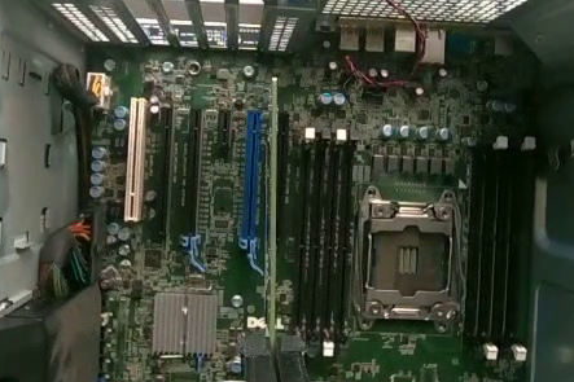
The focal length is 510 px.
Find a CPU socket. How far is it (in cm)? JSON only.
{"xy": [404, 264], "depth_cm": 36.6}
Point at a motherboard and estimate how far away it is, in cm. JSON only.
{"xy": [327, 194], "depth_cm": 36.6}
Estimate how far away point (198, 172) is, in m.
0.362
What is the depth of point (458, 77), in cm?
37.2
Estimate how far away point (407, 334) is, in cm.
36.8
